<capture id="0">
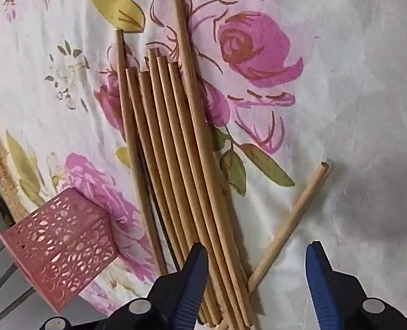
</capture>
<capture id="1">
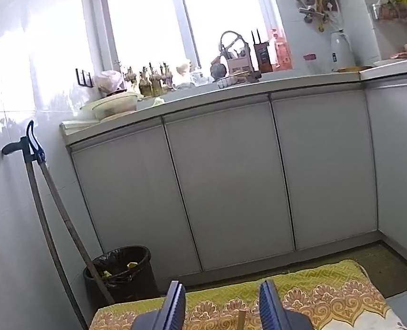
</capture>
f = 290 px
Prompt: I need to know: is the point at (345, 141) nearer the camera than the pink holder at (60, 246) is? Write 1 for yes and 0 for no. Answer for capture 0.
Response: 1

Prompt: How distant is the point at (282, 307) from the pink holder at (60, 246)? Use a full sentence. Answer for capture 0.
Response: The actual distance between the pink holder at (60, 246) and the point at (282, 307) is close to 7.7 inches.

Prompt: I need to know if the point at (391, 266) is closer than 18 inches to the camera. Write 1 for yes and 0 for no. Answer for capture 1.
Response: 0

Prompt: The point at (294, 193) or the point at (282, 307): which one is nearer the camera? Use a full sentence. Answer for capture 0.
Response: Of the point at (294, 193) and the point at (282, 307), the lower depth value goes to the point at (294, 193).

